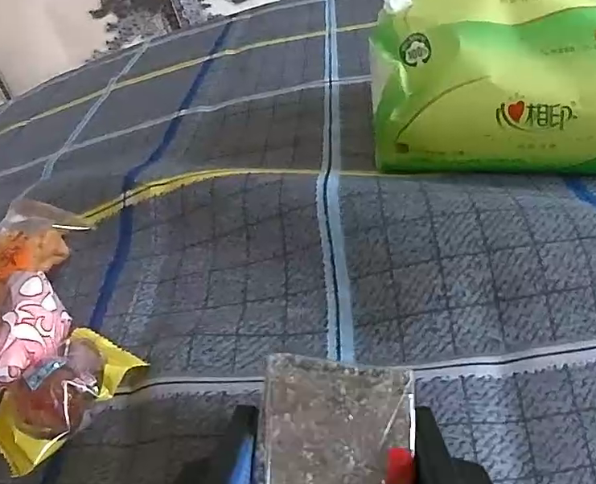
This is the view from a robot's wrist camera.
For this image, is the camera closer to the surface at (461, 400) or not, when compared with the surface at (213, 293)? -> yes
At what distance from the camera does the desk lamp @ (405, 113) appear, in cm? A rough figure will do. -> not visible
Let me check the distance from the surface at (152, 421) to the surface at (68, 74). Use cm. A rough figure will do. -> 53 cm
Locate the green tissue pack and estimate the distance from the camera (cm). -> (526, 87), 17 cm
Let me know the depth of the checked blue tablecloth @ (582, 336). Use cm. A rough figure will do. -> 13 cm
